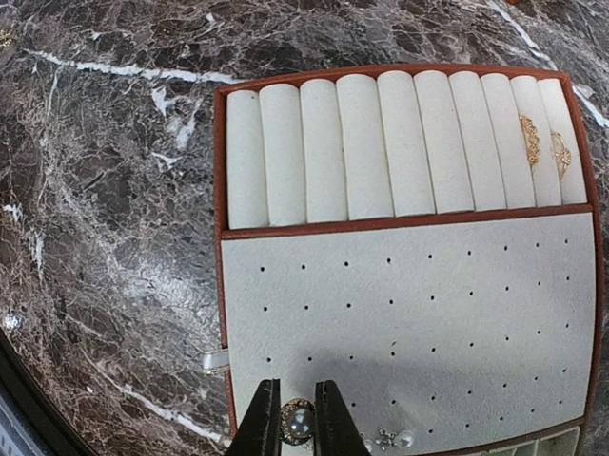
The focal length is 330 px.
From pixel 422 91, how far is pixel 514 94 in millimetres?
42

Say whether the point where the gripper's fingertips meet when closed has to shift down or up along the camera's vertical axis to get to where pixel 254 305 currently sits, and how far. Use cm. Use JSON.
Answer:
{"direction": "up", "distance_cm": 2.5}

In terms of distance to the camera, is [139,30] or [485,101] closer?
[485,101]

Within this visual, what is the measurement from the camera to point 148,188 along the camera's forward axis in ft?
0.490

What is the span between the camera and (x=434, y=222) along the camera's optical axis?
10.6 cm

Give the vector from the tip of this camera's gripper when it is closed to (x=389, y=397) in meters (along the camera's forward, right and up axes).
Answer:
(0.008, 0.033, -0.008)

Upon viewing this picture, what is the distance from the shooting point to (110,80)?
162 millimetres

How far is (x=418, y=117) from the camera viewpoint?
0.110 metres

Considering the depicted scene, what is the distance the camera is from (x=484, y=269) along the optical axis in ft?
0.328

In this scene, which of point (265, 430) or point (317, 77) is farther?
point (317, 77)

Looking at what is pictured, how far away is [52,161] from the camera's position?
0.165m

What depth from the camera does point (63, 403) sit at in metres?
0.151

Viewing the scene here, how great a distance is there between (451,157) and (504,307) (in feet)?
0.189

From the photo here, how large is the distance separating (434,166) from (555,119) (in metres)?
0.063

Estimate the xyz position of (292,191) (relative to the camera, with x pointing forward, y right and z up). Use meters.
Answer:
(0.116, -0.001, 0.013)

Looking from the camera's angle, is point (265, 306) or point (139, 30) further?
point (139, 30)

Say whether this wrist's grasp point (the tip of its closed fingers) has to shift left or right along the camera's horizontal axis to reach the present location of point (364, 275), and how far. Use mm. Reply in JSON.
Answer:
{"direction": "right", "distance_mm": 23}

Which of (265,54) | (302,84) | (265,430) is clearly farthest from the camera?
(265,54)

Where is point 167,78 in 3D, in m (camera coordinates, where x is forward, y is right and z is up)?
(0.154, -0.069, 0.081)

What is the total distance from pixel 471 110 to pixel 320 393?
4.41 inches

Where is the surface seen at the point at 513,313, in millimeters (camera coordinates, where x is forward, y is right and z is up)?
(96, 78, -31)

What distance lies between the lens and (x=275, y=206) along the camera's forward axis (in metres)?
0.116

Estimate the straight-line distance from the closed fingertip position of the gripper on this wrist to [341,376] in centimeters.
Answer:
1.9

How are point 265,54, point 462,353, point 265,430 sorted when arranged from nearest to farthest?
point 265,430 → point 462,353 → point 265,54

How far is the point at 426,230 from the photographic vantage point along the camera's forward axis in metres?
0.105

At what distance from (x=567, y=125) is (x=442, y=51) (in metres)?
0.068

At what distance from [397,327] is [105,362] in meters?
0.150
